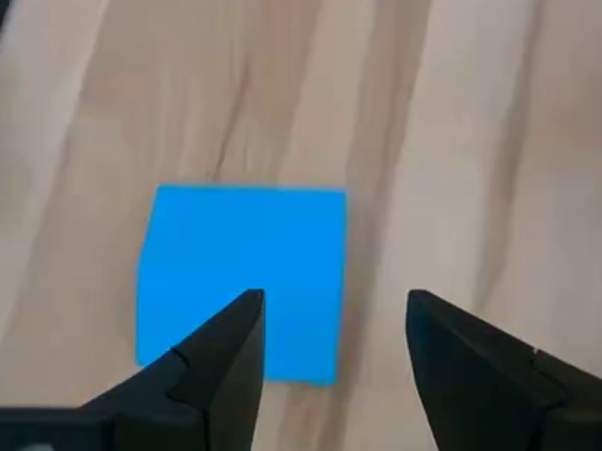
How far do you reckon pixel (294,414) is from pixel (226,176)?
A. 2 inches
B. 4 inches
B
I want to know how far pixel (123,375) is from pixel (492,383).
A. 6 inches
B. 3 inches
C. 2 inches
A
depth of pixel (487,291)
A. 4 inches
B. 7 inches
B
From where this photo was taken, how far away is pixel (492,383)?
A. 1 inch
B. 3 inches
B
